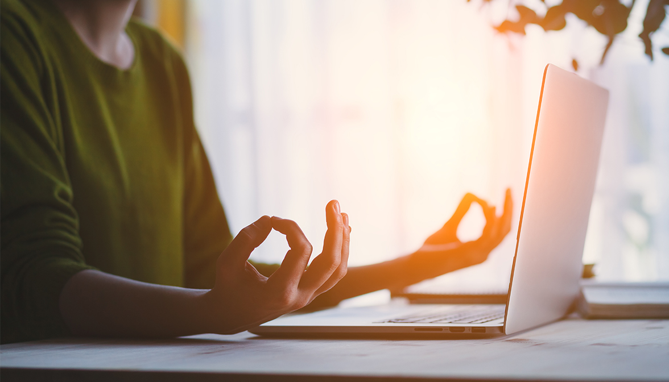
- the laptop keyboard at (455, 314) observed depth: 699mm
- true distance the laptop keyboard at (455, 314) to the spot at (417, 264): 94mm
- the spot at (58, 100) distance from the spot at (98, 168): 89mm
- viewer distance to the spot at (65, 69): 891mm
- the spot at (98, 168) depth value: 880mm
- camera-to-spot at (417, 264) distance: 781mm
